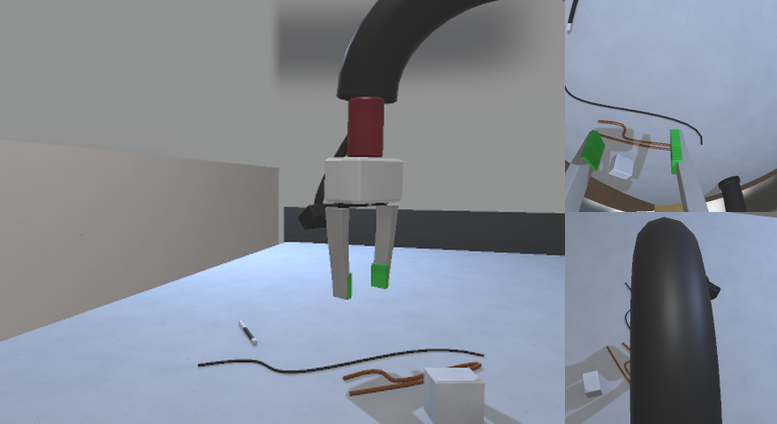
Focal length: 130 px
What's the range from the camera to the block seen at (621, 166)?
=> 24.3 centimetres
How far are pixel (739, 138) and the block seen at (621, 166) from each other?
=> 26.7 centimetres
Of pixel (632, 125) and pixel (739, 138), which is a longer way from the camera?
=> pixel (739, 138)
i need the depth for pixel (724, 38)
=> 14.4 centimetres
